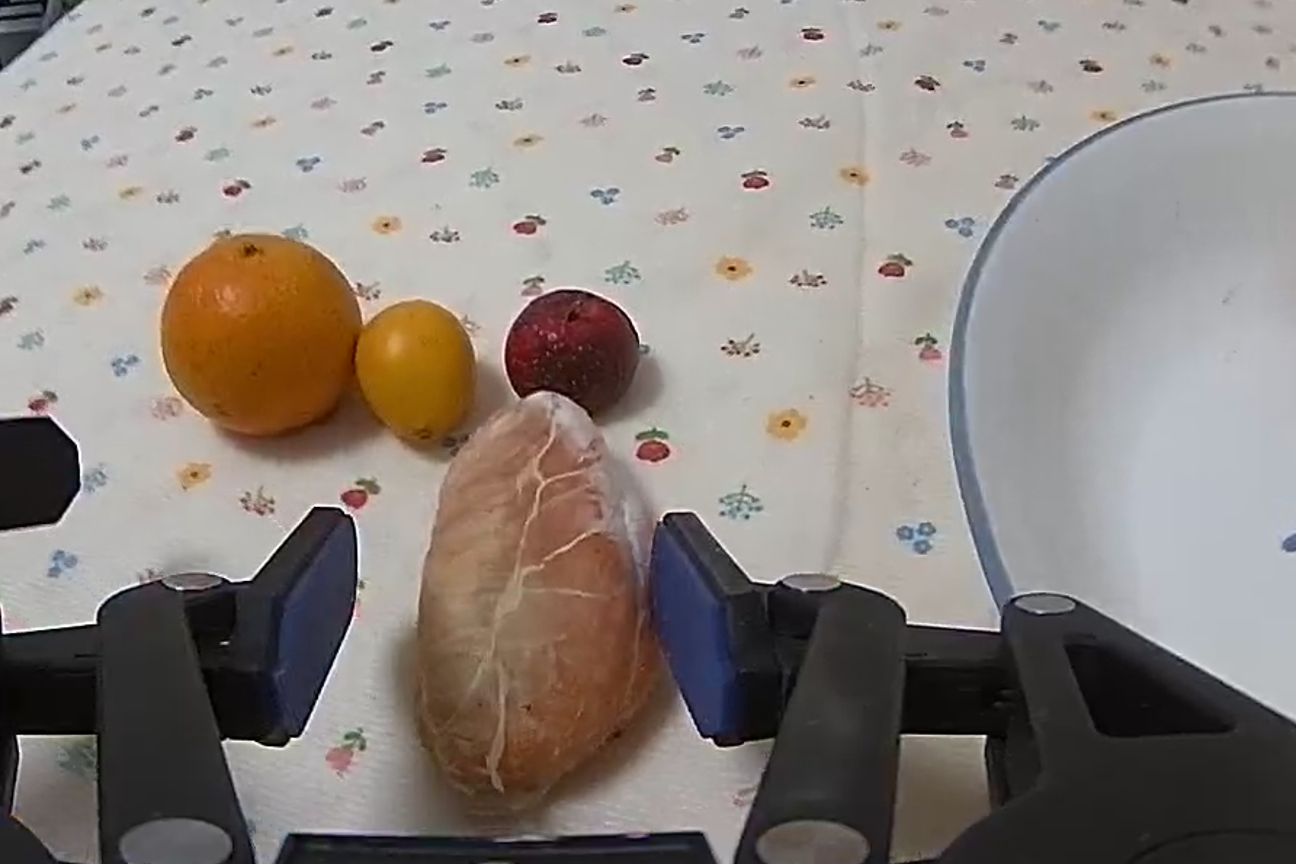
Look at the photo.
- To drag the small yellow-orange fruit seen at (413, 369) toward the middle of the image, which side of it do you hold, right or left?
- Right
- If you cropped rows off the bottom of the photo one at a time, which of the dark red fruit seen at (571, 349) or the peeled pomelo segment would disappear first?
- The peeled pomelo segment
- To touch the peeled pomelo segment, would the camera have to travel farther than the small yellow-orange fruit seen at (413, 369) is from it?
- No
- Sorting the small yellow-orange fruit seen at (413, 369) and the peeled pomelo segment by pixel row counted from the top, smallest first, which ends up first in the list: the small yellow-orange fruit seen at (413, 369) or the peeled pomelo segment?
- The small yellow-orange fruit
